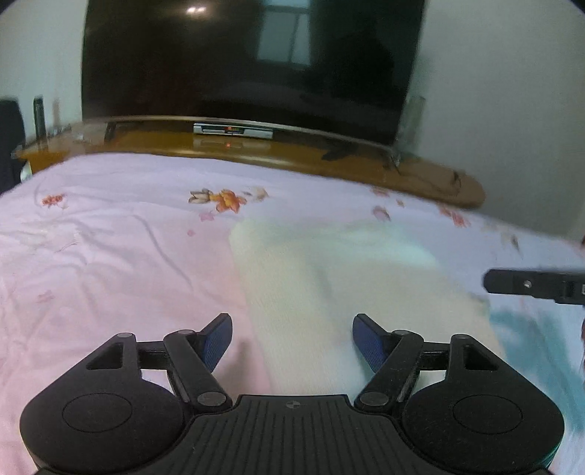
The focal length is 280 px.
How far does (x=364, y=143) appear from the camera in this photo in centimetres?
83.9

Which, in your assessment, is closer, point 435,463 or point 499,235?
point 435,463

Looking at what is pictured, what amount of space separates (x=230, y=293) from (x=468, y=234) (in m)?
0.374

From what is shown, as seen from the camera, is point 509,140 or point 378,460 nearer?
point 378,460

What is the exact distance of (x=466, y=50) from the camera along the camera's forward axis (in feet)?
2.590

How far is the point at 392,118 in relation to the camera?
782mm

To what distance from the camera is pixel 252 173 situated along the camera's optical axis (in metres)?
0.414

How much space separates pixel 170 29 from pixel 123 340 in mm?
958

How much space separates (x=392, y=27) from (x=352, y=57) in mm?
169

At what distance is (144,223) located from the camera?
0.880 ft

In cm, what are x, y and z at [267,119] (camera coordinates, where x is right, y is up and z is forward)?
(-7.9, 37.2, 81.8)

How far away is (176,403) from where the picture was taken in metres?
0.055

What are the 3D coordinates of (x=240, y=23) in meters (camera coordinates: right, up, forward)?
(-0.155, 0.643, 0.640)

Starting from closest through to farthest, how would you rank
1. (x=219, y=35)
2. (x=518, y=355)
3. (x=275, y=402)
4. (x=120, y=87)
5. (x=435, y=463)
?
(x=435, y=463) → (x=275, y=402) → (x=518, y=355) → (x=219, y=35) → (x=120, y=87)

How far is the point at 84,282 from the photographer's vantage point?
187 mm

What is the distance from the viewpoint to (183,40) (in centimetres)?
66.3

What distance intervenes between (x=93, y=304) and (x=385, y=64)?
2.903 feet

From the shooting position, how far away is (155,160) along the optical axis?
407 mm

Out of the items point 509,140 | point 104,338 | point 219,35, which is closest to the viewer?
point 104,338

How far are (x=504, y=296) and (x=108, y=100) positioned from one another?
1.208 meters

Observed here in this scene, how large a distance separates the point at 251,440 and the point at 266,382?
0.121m

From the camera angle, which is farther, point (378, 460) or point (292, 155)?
point (292, 155)

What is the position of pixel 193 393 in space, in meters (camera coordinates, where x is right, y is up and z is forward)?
(-0.026, -0.041, 0.061)
